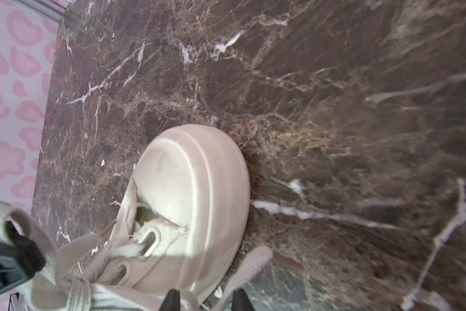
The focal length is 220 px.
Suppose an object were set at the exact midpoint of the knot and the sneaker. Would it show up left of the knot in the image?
No
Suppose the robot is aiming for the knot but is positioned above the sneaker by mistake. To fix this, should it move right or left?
Left
